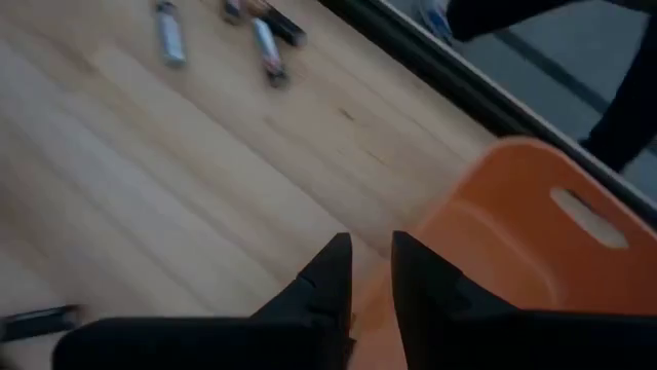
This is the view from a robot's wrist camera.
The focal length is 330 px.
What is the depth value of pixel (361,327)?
21.3 cm.

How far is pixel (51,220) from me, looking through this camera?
20.7 cm.

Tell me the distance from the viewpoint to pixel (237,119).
23.8 cm.

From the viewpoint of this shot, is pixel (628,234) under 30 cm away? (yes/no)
Yes.

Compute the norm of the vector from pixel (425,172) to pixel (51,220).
25.0 cm.

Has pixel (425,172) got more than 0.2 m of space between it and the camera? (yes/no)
Yes.

